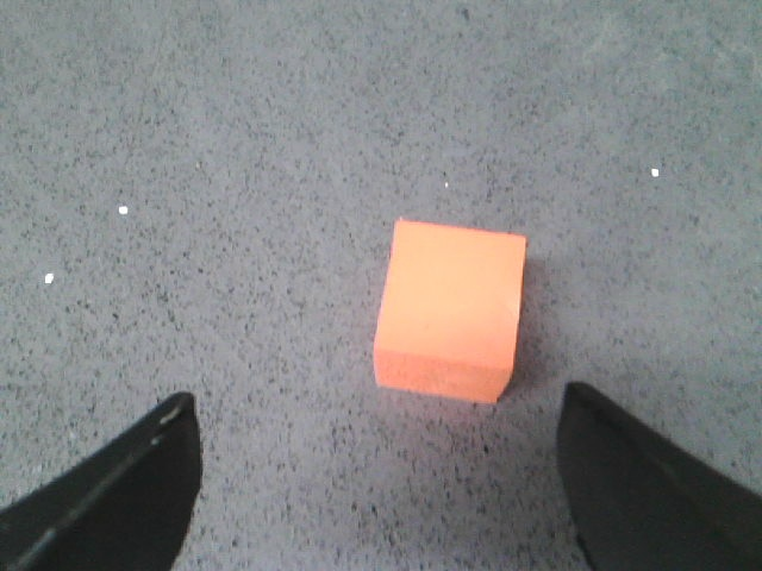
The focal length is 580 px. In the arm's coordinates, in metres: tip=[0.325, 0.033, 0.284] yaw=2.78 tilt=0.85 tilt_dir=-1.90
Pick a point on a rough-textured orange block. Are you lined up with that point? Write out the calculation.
Rough-textured orange block: pixel (448, 315)
Spot straight below the gripper: (405, 520)
Gap right in the picture ≈ 0.022 m
Gap up in the picture ≈ 0.074 m
Picture right, in the arm's axes = (cos(yaw), sin(yaw)) = (cos(2.78), sin(2.78)) = (-0.935, 0.354)
Picture up, in the arm's axes = (-sin(yaw), cos(yaw)) = (-0.354, -0.935)
Move = gap right × picture right + gap up × picture up = 0.022 × (-0.935, 0.354) + 0.074 × (-0.354, -0.935) = (-0.047, -0.061) m
New position = tip + move = (0.325, 0.033) + (-0.047, -0.061) = (0.278, -0.028) m
Length of the move = √((-0.047)² + (-0.061)²) = 0.077 m
Lined up (within 0.02 m)? 0.077 ≥ 0.02, so no
